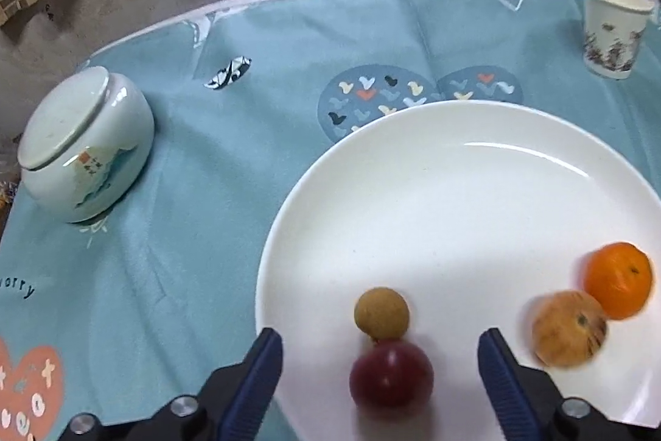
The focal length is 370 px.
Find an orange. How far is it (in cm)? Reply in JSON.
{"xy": [619, 279], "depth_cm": 16.7}
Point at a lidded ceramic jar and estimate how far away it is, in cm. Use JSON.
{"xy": [86, 154], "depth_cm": 20.5}
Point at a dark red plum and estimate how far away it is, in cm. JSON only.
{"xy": [391, 382], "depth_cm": 15.1}
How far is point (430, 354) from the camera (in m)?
0.19
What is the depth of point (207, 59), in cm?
32.9
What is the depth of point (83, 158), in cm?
20.5
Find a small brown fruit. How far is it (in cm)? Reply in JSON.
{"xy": [381, 312], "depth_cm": 17.9}
